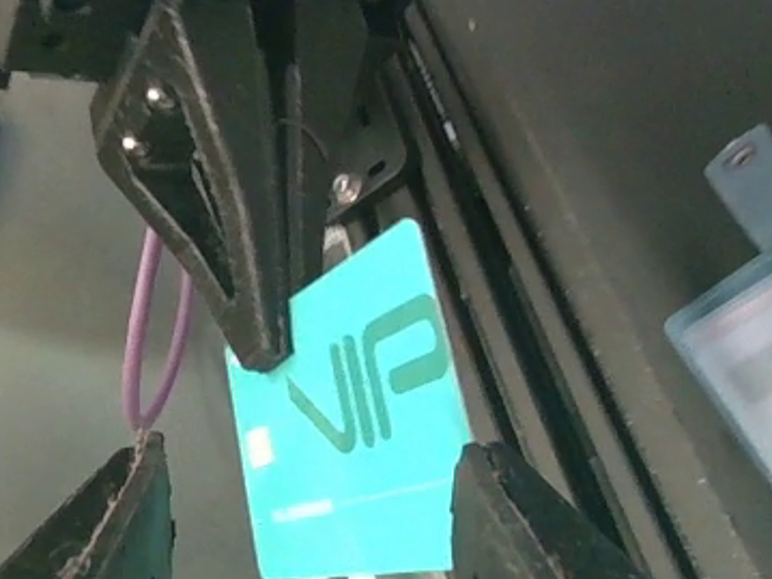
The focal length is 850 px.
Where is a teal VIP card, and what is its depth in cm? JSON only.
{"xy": [355, 427], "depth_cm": 15.0}
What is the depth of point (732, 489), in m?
0.26
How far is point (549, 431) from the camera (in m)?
0.31
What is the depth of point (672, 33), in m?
0.34
